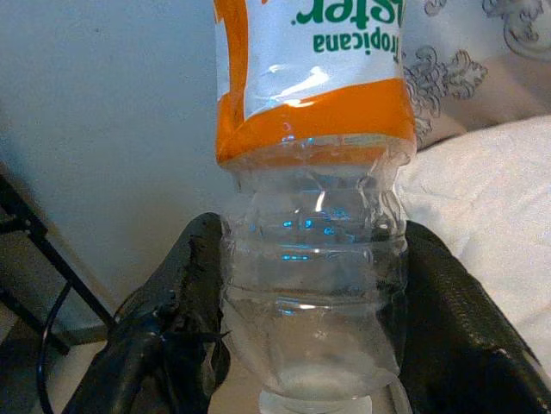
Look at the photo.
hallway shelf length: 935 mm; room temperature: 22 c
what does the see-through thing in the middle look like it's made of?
clear plastic
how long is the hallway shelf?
935 mm
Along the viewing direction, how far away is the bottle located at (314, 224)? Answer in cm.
around 7.4 centimetres
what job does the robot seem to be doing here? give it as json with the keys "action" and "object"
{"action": "grasping", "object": "plastic bottle"}
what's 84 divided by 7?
12
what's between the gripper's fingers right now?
a tropicana bottle
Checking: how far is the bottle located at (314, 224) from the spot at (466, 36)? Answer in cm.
around 48.3 centimetres
